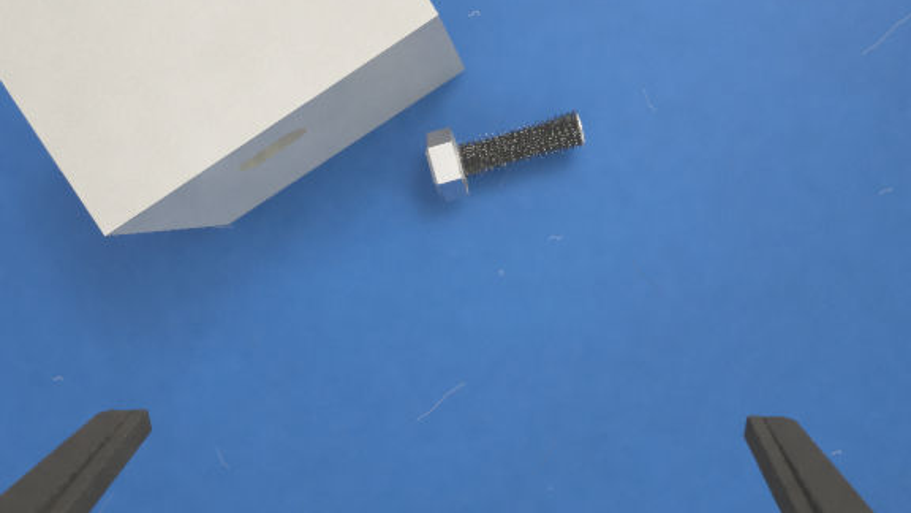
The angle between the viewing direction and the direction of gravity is 8°.
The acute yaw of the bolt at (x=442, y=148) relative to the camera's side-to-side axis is 16°.
